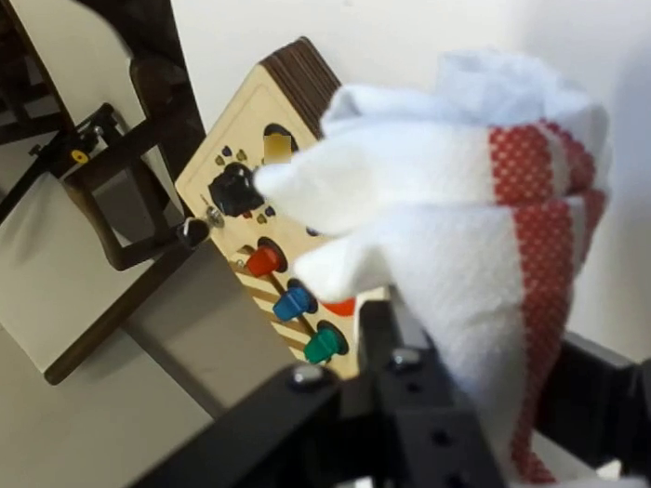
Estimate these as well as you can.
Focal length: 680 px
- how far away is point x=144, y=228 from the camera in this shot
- Approximately 137.8 centimetres
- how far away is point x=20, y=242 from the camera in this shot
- Approximately 160.9 centimetres
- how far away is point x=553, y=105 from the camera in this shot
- Approximately 13.9 centimetres
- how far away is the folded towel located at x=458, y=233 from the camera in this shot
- Approximately 12.8 centimetres
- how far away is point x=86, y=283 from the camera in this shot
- Approximately 157.0 centimetres
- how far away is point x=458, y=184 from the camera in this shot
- Approximately 13.0 centimetres
